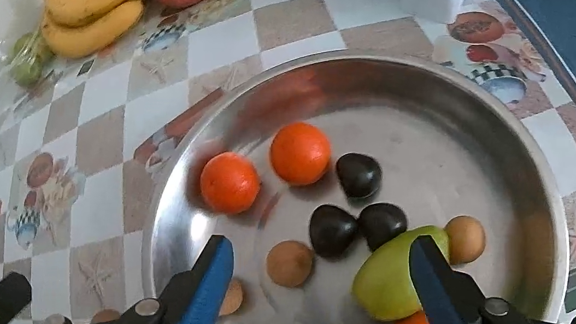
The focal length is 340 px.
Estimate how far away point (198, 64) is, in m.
0.272
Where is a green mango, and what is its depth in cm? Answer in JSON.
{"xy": [382, 286], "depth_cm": 14.3}
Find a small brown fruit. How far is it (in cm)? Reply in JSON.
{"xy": [288, 261], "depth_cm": 16.9}
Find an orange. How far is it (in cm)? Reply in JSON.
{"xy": [300, 146], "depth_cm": 18.6}
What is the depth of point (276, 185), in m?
0.211
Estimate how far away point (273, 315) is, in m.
0.176
